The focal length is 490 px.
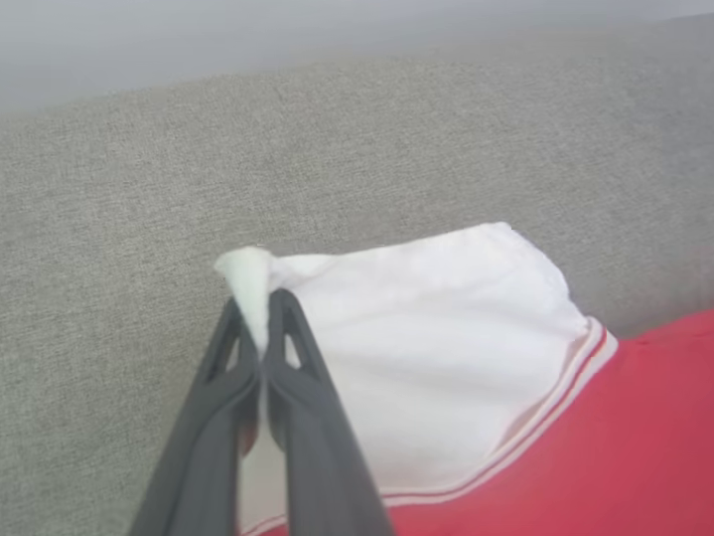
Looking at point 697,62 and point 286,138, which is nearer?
point 286,138

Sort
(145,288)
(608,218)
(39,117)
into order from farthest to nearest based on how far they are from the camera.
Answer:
(608,218) > (39,117) > (145,288)

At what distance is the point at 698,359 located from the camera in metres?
0.277

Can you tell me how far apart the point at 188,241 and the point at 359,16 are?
350 mm

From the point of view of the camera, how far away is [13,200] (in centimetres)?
23.2

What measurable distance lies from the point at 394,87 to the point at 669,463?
0.260m

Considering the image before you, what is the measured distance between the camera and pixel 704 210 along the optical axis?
0.334 meters

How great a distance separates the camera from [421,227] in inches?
10.87

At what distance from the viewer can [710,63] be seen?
0.423 m

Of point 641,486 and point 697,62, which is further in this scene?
point 697,62

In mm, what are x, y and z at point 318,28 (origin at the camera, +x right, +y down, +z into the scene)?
(-38, -235, 477)

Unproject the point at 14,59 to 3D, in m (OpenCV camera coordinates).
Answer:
(-0.287, -0.177, 0.371)

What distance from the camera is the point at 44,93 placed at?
16.15 inches

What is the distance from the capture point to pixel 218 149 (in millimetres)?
276

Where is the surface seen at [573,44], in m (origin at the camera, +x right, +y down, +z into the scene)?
(0.165, -0.173, 0.398)

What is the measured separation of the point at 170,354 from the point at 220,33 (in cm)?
34.0

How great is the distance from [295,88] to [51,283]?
192 mm

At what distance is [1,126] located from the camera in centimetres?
25.6

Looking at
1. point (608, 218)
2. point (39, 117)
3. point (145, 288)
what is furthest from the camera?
point (608, 218)

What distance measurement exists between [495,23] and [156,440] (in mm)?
565

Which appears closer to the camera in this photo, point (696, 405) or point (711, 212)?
point (696, 405)

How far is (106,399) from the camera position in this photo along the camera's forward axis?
198 millimetres

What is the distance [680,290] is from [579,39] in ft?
0.716
